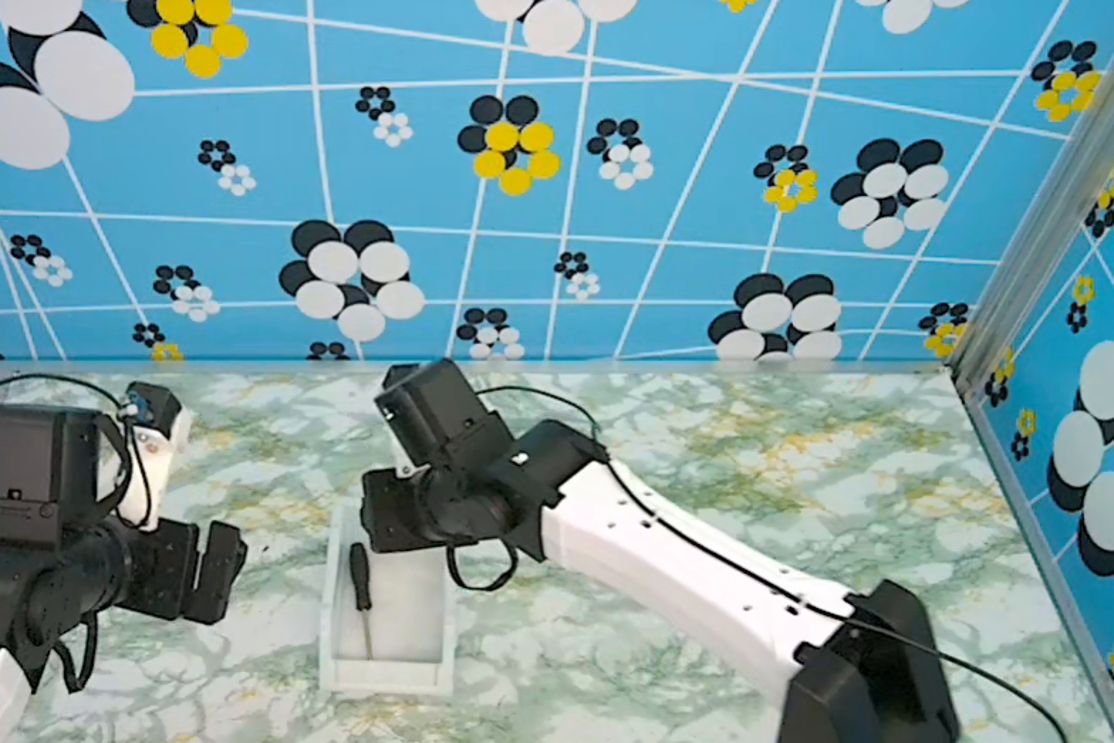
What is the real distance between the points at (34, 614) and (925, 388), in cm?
105.2
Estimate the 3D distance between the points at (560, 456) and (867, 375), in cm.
72.4
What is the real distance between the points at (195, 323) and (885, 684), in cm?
87.1
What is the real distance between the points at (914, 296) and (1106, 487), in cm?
28.7
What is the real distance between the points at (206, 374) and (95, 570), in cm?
63.0
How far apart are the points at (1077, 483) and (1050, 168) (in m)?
0.320
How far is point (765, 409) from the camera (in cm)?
118.7
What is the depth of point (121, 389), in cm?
120.5
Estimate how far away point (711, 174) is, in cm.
107.1
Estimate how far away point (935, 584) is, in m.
1.036
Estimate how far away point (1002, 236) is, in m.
1.120
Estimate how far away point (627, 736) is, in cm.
94.7
